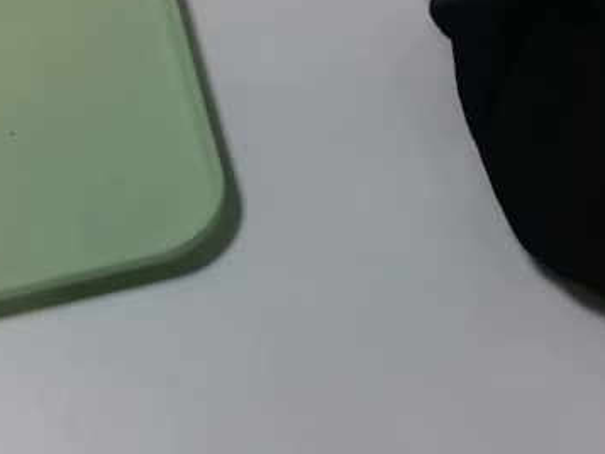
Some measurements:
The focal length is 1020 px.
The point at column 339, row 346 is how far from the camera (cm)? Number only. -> 39.0
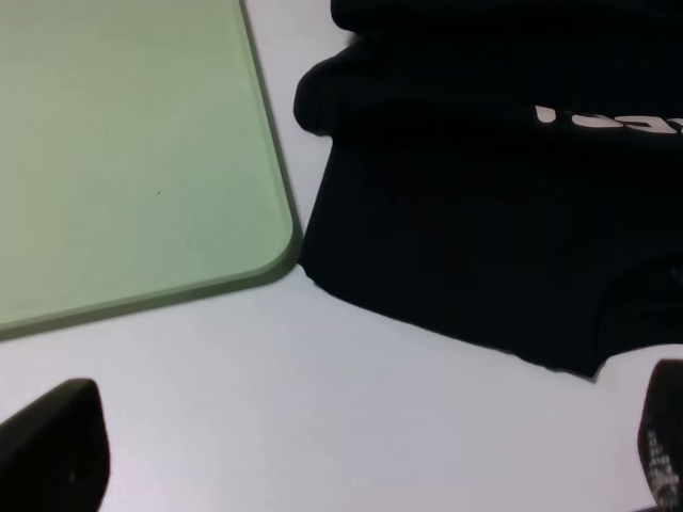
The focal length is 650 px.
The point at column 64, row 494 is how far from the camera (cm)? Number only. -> 8.7
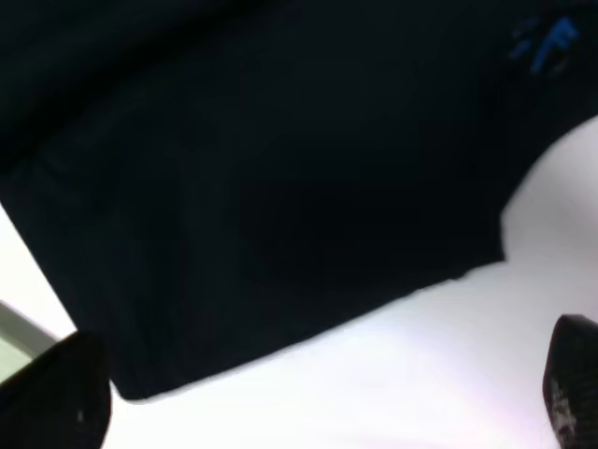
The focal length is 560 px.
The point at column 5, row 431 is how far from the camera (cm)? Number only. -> 8.6
